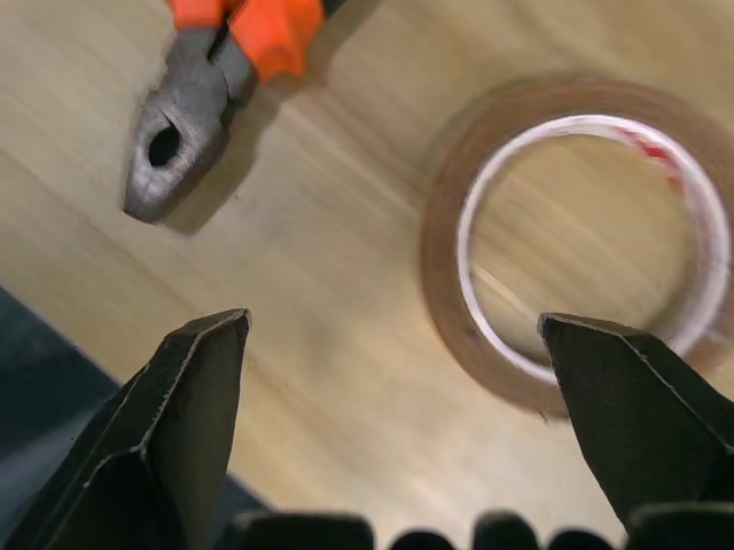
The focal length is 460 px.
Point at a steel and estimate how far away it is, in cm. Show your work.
Pixel: (210, 79)
Opposite edges: (138, 219), (228, 36)
Span in pixels = √((228 - 138)² + (219 - 36)²) = 204 px
Real span ≈ 6.9 cm
Distance from the camera = focal length · real span / span in pixels = 460 · 6.9 / 204 = 15.6 cm
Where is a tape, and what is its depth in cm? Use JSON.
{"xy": [640, 117], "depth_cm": 16.7}
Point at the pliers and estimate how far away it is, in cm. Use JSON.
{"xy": [233, 45], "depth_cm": 14.6}
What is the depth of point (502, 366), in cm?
17.1
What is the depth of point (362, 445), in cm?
17.6
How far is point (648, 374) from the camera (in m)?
0.070
